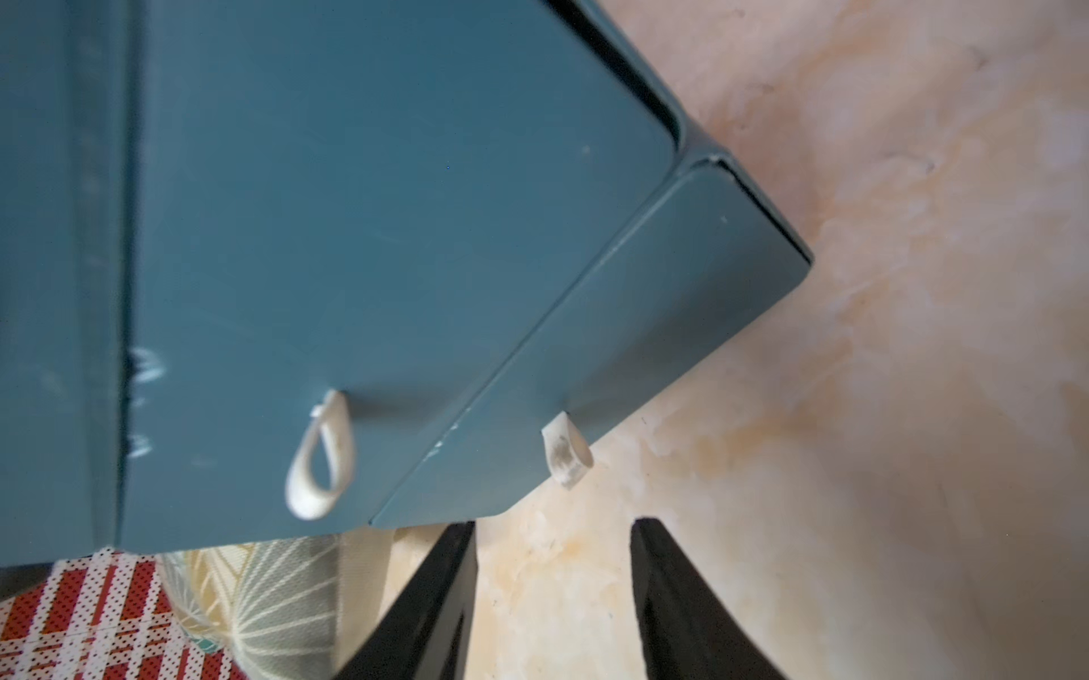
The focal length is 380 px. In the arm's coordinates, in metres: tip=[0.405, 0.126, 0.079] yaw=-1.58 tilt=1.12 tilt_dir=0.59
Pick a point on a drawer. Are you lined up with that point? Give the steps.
Drawer: at (354, 236)
Going straight down, the gripper lands at: (692, 537)
Error right in the image ≈ 0.019 m (measured in the arm's xy plane; from this camera angle, the point appears left of the landing spot)
Error up in the image ≈ 0.049 m
Image right, in the arm's axes = (cos(yaw), sin(yaw)) = (cos(-1.58), sin(-1.58)) = (-0.009, -1.000)
Image up, in the arm's axes = (-sin(yaw), cos(yaw)) = (1.000, -0.009)
Move = error right · image right + error up · image up = 0.019 · (-0.009, -1.000) + 0.049 · (1.000, -0.009) = (0.049, -0.019) m
Target = tip + move = (0.405, 0.126) + (0.049, -0.019) = (0.454, 0.107) m
Length of the move = √(0.049² + (-0.019)²) = 0.053 m
Lined up (within 0.02 m)? 0.053 ≥ 0.02, so no
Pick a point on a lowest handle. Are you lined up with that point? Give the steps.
Lowest handle: at (566, 449)
Going straight down, the gripper lands at: (692, 537)
Error right in the image ≈ -0.014 m
Error up in the image ≈ 0.025 m
Image right, in the arm's axes = (cos(yaw), sin(yaw)) = (cos(-1.58), sin(-1.58)) = (-0.009, -1.000)
Image up, in the arm's axes = (-sin(yaw), cos(yaw)) = (1.000, -0.009)
Move = error right · image right + error up · image up = -0.014 · (-0.009, -1.000) + 0.025 · (1.000, -0.009) = (0.025, 0.014) m
Target = tip + move = (0.405, 0.126) + (0.025, 0.014) = (0.430, 0.140) m
Length of the move = √(0.025² + 0.014²) = 0.029 m
Lined up (within 0.02 m)? 0.029 ≥ 0.02, so no
